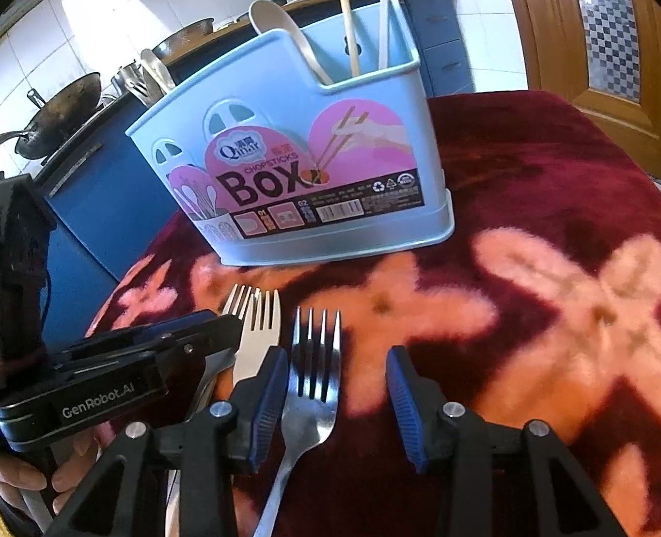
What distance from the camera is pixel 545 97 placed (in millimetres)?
266

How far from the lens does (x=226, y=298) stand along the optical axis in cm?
20.7

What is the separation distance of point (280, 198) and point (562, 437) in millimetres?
184

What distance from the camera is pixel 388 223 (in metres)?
0.171

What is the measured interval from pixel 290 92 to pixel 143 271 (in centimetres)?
28.1

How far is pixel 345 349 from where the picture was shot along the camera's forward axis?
13.9 cm

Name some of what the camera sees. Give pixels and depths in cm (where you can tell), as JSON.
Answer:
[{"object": "red flowered cloth", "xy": [552, 213], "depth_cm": 15.1}, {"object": "white spoon", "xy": [271, 16]}, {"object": "wooden door", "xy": [591, 39]}, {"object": "blue cabinet", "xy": [91, 175], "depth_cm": 44.7}, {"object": "white fork", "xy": [259, 335], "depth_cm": 16.1}]

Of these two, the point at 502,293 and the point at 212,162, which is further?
the point at 212,162

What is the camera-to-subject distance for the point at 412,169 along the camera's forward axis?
5.68 inches

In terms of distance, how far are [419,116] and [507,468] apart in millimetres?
146

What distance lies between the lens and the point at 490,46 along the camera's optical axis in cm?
94.1

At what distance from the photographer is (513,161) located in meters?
0.200

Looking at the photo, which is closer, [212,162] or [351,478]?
[351,478]

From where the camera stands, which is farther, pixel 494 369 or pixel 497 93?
pixel 497 93

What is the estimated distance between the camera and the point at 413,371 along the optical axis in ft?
0.320

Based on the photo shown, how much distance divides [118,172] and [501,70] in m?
1.537

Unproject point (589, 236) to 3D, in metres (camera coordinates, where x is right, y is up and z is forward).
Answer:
(0.156, 0.021, 0.129)

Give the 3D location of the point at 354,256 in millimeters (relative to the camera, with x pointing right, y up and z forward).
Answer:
(15, 8, 190)
